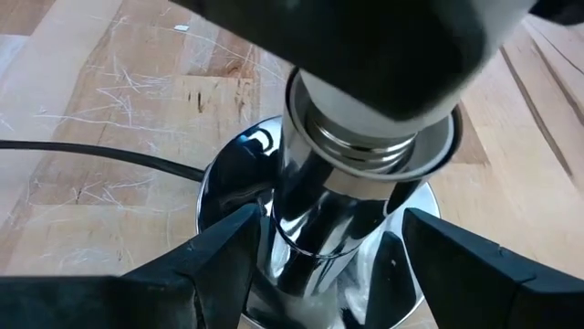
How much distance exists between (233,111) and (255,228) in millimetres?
68

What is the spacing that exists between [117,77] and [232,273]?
4.81 inches

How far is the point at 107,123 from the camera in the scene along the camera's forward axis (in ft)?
0.434

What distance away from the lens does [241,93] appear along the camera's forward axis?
151 mm

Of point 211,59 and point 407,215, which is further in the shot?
point 211,59

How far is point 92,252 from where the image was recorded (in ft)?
0.342

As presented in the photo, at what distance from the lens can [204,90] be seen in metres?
0.150

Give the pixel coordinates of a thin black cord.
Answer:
(101, 152)

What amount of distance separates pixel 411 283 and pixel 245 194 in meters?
0.069

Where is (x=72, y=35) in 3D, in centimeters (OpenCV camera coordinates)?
(-11.9, -7.1, 15.7)

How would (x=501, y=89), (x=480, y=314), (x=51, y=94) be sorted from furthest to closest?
(x=501, y=89) > (x=51, y=94) > (x=480, y=314)

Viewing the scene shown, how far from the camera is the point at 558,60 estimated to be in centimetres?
19.5

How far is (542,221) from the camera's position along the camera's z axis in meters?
0.130

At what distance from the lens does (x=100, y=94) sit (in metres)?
0.140

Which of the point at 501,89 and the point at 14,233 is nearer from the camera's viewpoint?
the point at 14,233

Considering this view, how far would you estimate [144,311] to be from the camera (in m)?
0.045

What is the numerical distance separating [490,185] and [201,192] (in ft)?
0.428

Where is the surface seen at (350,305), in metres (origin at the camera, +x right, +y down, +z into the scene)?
(0.019, 0.047, 0.101)
